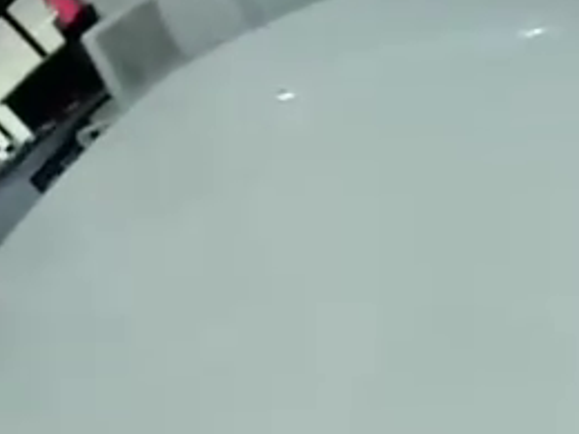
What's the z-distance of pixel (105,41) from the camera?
148.9 cm

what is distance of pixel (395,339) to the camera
15.4 cm

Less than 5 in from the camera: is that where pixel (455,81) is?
no

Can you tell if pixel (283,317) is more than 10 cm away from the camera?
yes

